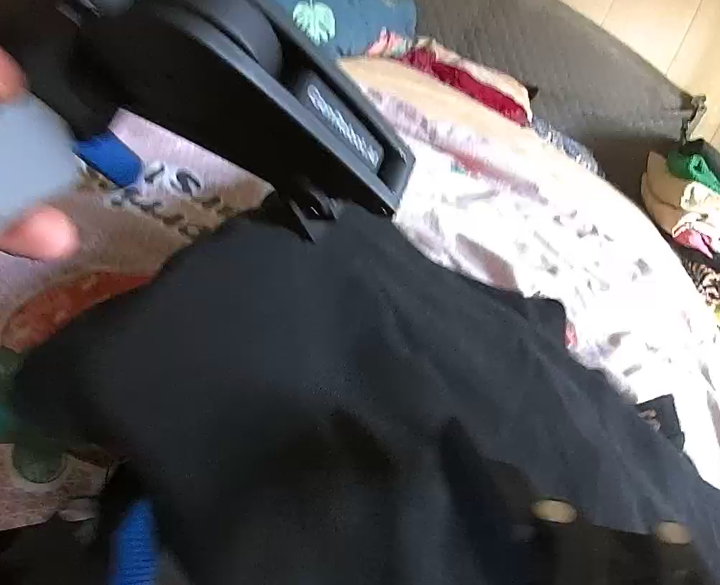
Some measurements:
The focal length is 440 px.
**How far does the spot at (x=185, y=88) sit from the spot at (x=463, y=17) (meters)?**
Roughly 1.925 meters

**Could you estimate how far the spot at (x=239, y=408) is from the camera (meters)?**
Roughly 0.106 meters

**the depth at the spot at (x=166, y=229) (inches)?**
Roughly 7.5 inches

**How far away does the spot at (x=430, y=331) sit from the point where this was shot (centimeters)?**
Roughly 16.9 centimeters

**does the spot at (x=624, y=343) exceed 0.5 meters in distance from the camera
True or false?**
False

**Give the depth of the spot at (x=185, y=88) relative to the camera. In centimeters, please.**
Roughly 7.3 centimeters

